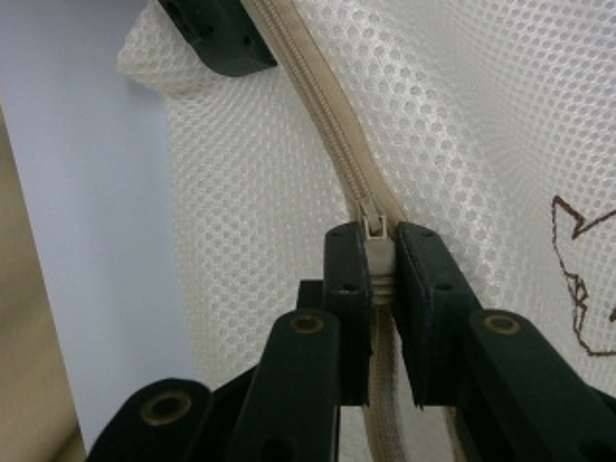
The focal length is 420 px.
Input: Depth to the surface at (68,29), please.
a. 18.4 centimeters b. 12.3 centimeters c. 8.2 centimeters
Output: a.
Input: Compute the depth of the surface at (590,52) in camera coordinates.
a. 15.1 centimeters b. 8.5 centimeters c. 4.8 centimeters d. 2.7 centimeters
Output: a.
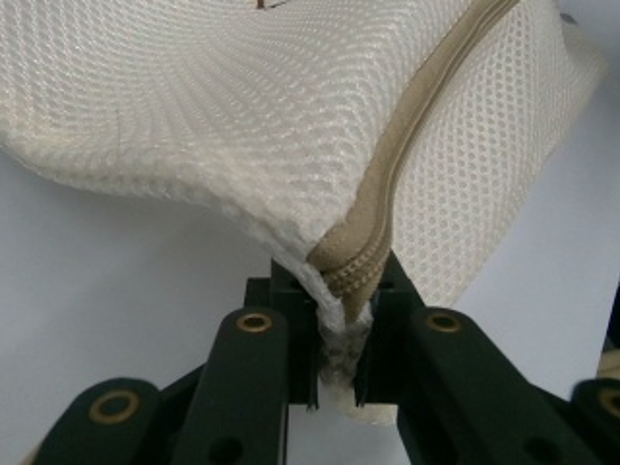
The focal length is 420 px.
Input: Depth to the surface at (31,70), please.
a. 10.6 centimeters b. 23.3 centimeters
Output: a.
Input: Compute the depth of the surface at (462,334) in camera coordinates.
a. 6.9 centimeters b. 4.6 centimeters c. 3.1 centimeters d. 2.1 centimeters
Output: a.
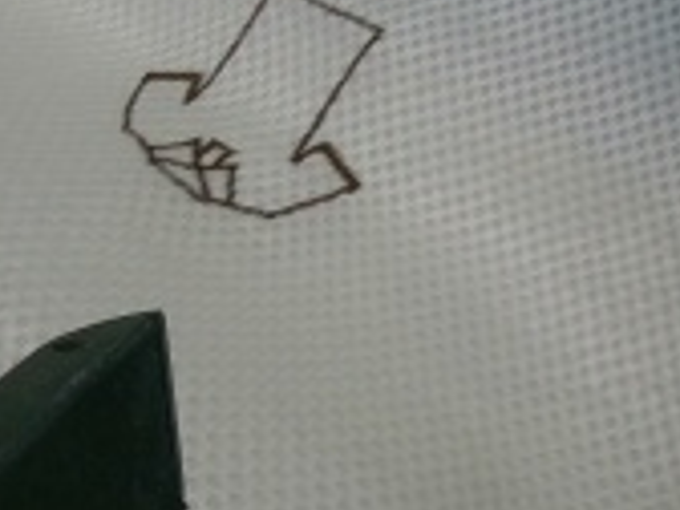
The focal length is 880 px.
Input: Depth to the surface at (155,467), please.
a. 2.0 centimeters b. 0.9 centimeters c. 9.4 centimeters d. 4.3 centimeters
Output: c.
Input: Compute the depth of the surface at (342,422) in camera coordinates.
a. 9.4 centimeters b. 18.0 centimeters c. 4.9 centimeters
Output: b.
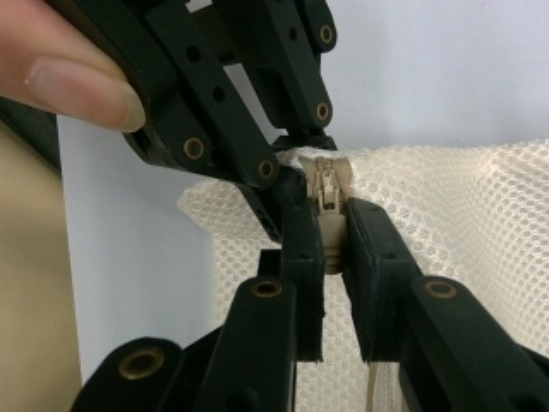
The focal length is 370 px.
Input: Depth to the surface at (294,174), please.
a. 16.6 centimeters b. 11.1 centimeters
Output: b.
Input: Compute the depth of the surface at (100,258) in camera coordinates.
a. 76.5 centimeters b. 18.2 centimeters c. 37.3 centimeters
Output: b.
